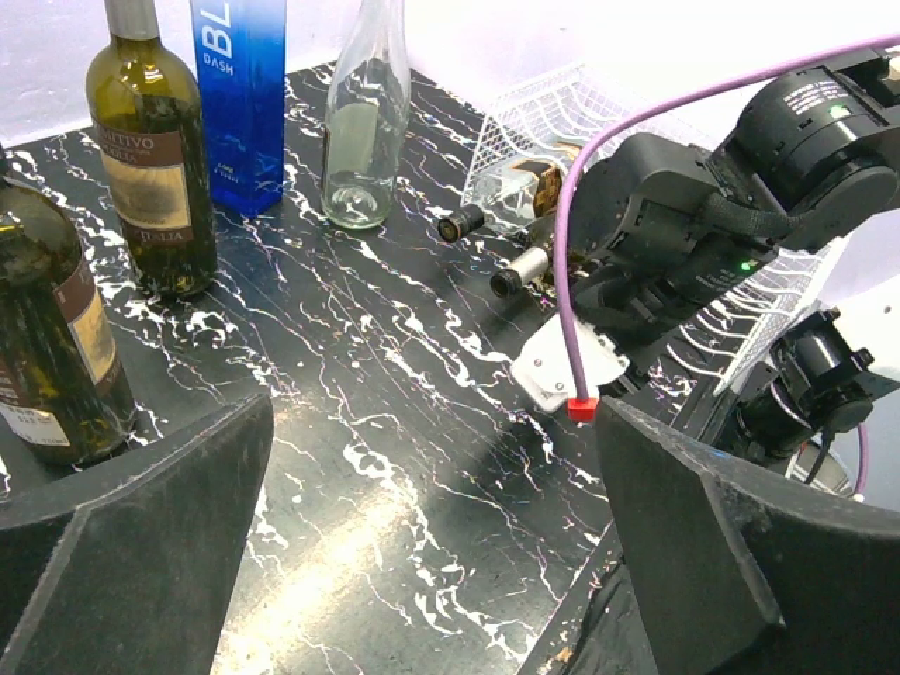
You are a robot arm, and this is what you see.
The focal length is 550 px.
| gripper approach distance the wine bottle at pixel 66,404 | 10 centimeters |
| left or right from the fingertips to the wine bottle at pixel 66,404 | left |
